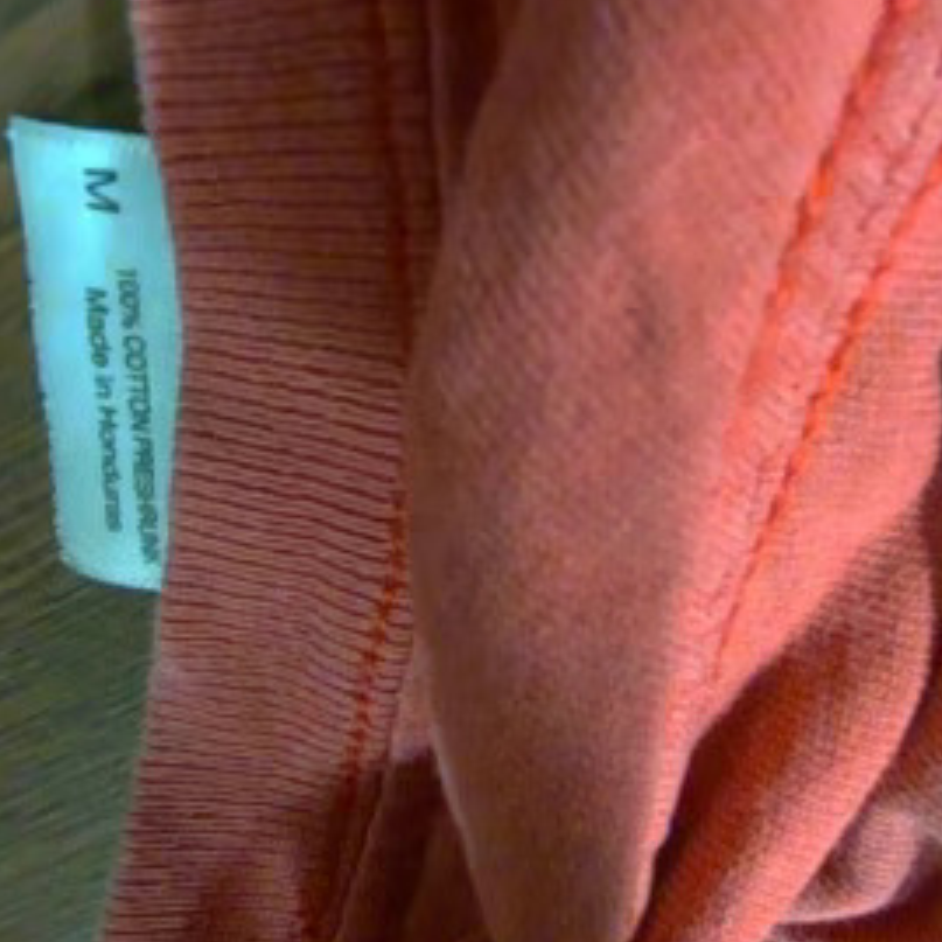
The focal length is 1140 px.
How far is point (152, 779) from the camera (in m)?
0.095
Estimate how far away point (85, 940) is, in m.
0.108
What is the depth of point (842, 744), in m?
0.084
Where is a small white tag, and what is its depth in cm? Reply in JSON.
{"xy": [92, 194], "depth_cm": 7.7}
